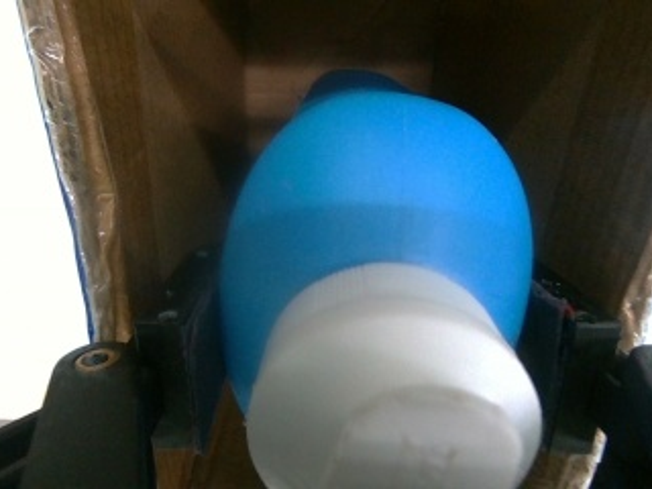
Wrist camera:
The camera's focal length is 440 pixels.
measured depth of the spot at [626, 88] (inches): 4
measured depth of the blue bottle at [377, 214] (inches): 3
measured depth of the spot at [608, 324] (inches): 3
